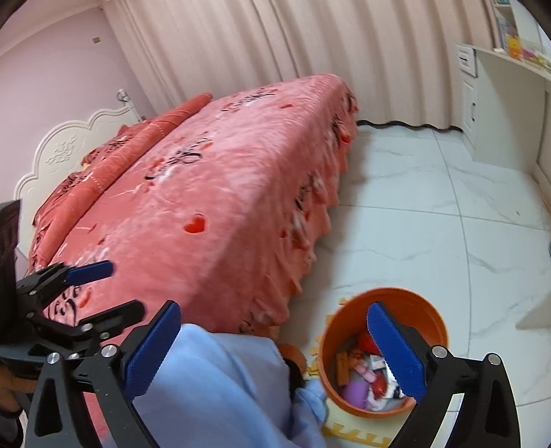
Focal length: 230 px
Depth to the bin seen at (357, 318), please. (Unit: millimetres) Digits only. 439
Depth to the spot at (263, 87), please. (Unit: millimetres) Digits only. 1217
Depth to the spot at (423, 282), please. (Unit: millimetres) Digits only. 660
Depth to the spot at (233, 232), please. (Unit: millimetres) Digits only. 410
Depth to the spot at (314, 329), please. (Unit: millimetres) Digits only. 685
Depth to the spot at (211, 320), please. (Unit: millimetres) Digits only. 360
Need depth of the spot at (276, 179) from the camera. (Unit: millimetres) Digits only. 520
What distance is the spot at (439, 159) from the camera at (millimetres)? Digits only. 1073
